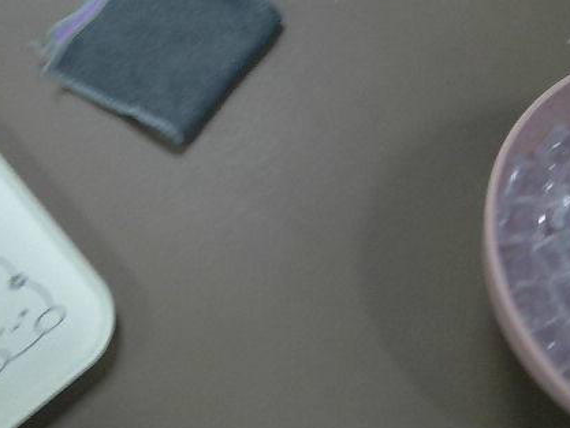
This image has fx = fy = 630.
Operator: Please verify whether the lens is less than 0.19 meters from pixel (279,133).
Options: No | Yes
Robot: No
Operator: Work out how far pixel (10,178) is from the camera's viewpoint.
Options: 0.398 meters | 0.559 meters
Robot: 0.398 meters
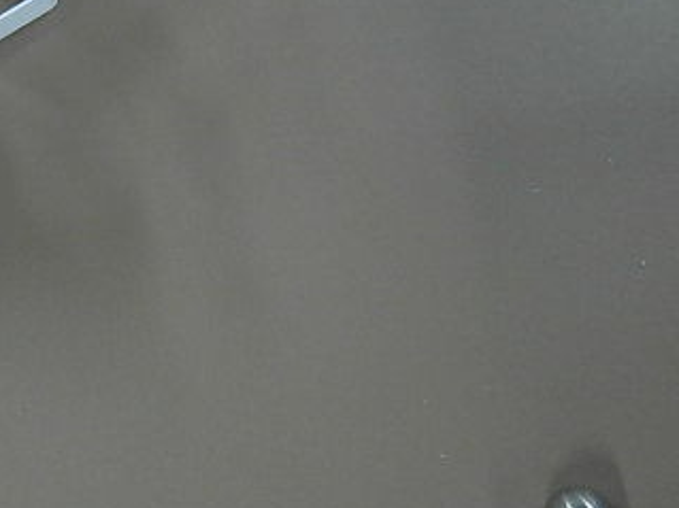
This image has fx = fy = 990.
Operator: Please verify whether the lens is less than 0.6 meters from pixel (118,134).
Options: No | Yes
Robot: Yes
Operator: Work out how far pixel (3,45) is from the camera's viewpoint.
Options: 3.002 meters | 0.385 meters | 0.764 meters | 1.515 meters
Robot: 0.385 meters
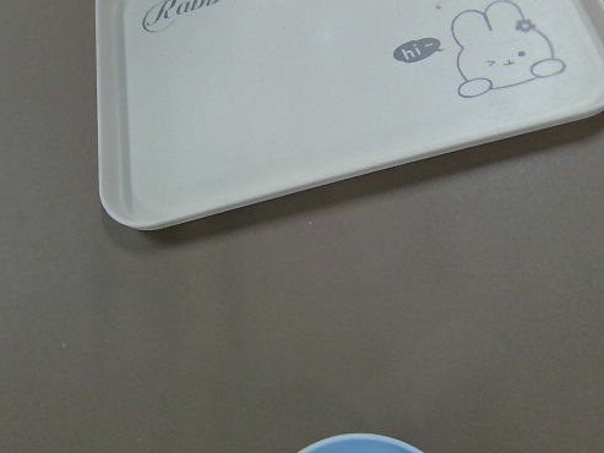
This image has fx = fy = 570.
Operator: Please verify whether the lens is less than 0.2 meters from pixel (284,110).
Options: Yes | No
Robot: No
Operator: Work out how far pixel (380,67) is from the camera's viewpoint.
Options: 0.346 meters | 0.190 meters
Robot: 0.346 meters
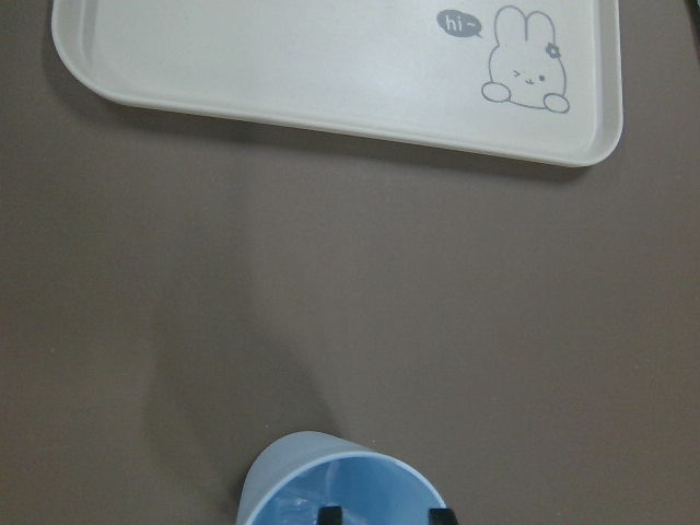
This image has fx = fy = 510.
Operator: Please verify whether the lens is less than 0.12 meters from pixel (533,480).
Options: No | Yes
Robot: No
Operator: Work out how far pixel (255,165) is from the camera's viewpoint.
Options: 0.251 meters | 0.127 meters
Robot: 0.251 meters
